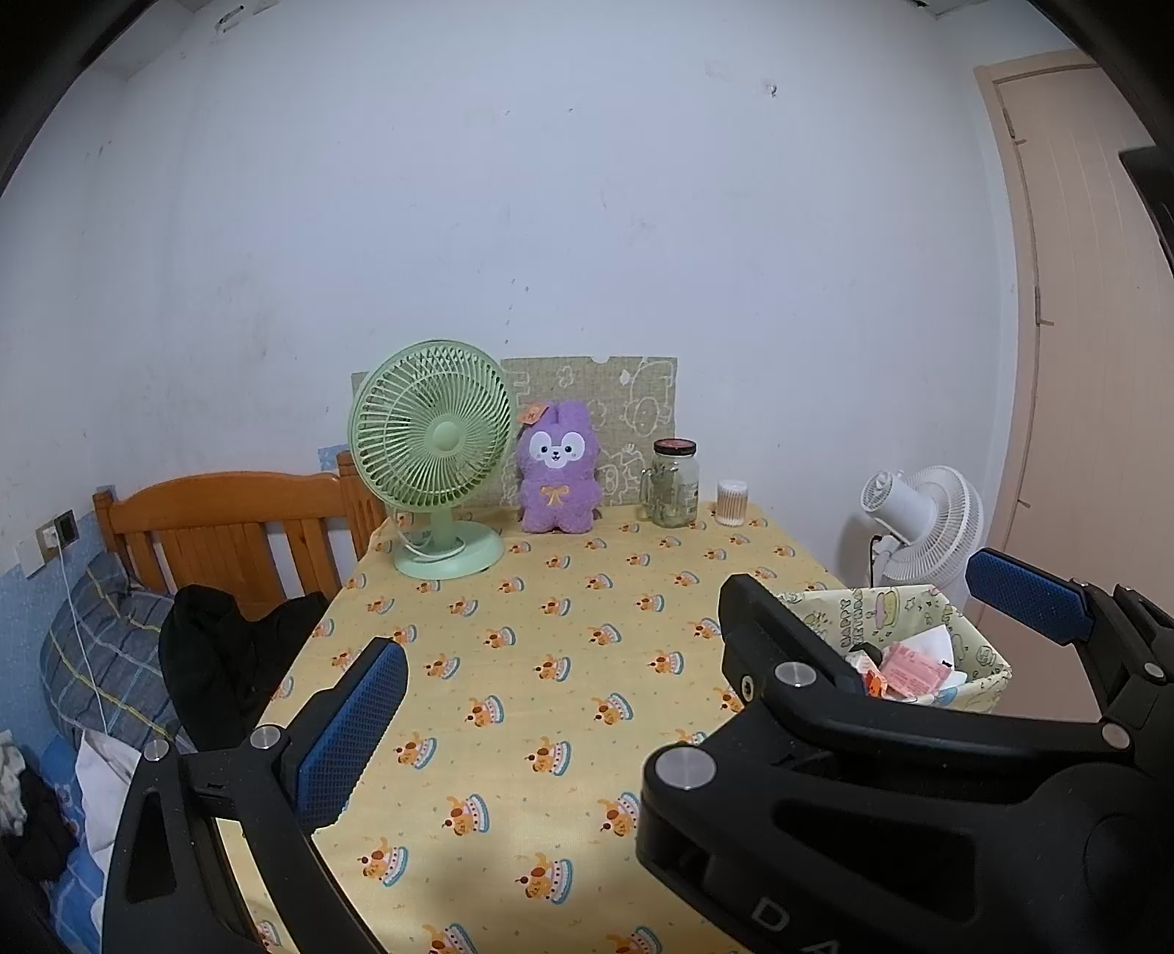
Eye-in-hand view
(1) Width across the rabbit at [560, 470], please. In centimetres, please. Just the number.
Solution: 12.8
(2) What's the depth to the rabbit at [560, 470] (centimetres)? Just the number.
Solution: 72.2
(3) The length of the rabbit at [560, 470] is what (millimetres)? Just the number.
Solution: 222
